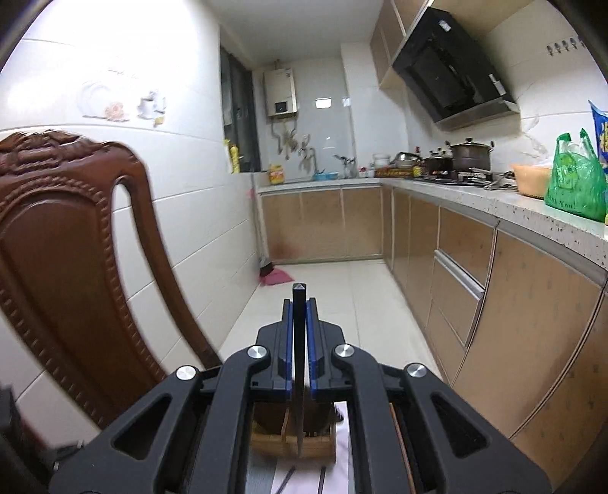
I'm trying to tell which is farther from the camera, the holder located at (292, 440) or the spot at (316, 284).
The spot at (316, 284)
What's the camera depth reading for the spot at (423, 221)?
About 1.07 m
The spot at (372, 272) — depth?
About 1.97 m
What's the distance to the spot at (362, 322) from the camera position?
About 1.34 m
